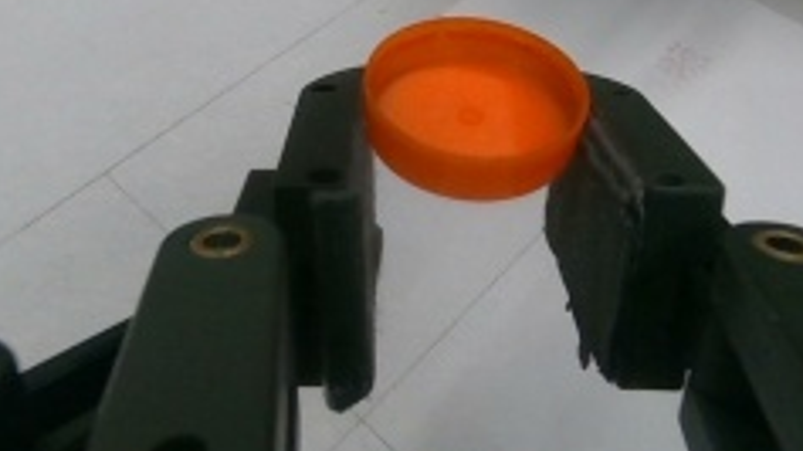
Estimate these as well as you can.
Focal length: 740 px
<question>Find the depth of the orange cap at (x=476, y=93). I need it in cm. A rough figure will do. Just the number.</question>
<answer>11</answer>
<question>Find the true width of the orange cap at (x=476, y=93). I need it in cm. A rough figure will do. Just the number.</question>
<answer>3</answer>
